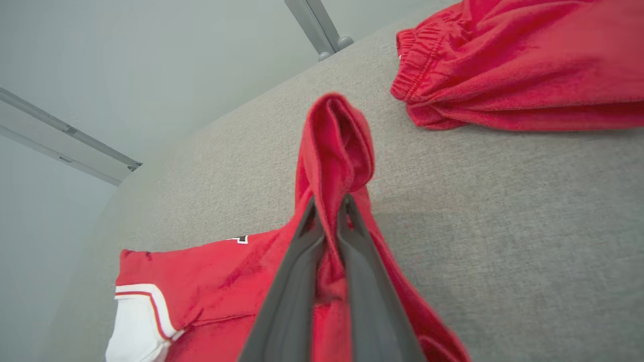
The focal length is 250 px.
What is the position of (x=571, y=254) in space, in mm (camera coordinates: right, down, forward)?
(126, 38, 120)

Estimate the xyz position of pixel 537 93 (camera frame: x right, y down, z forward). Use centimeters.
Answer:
(12.0, -4.8, 13.5)

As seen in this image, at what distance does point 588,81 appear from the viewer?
0.12 m

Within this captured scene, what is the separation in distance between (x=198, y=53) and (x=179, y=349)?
0.68m

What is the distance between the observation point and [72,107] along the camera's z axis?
0.80m

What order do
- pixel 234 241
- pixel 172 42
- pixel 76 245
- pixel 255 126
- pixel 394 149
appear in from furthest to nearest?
pixel 76 245, pixel 172 42, pixel 255 126, pixel 234 241, pixel 394 149

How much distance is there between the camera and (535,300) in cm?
12.1

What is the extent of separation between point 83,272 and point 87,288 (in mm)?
80

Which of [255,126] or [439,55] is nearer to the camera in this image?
[439,55]

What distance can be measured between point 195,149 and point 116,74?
53.3 centimetres

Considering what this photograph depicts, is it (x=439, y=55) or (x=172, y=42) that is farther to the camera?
(x=172, y=42)

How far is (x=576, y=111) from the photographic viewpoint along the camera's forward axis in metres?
0.13

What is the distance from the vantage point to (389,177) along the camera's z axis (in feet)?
0.63

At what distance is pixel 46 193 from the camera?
792 mm

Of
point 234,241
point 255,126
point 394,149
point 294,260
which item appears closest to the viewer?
point 294,260

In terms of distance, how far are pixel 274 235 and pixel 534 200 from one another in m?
0.18

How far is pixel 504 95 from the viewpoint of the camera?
0.15 m

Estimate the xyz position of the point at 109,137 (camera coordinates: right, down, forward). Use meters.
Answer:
(-0.814, -0.161, 0.922)

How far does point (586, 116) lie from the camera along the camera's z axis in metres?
0.13

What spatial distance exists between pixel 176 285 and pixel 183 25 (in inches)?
24.56

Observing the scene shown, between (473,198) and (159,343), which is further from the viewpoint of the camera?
(159,343)

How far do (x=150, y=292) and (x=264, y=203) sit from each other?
0.496 ft

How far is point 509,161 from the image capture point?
154 mm
